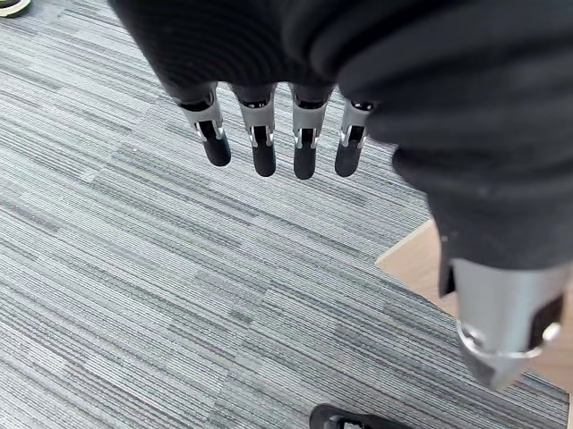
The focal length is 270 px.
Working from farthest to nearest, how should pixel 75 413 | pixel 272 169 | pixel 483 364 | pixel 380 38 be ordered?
pixel 75 413, pixel 272 169, pixel 483 364, pixel 380 38

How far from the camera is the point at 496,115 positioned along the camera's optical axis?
4.0cm

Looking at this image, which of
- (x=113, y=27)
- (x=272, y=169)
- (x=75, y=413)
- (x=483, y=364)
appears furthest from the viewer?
(x=113, y=27)

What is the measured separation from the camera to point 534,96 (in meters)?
0.038

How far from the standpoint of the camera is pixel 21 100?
70.2 centimetres

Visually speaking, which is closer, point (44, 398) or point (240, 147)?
point (44, 398)

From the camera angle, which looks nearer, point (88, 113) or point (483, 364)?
point (483, 364)

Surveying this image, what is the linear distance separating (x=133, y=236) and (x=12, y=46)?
752mm

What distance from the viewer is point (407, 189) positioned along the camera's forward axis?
649 millimetres

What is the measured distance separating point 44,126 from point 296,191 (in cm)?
65.1

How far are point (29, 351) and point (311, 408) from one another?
1.714ft

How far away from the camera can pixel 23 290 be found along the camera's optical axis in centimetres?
53.1

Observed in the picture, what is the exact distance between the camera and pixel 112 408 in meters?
0.467

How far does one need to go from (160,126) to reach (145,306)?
0.439 m

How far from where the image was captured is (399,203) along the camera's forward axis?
0.636 metres

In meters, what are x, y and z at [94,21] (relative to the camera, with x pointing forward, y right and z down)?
(0.819, -0.606, -0.612)

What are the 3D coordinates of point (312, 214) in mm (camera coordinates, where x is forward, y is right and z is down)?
(616, 42, -19)

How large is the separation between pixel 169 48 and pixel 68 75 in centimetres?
96.3

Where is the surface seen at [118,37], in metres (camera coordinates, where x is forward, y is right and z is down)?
(0.799, -0.517, -0.546)

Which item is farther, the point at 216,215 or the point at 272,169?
the point at 216,215

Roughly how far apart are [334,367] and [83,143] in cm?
76.1

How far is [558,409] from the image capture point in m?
0.490

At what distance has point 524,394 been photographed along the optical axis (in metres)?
0.499
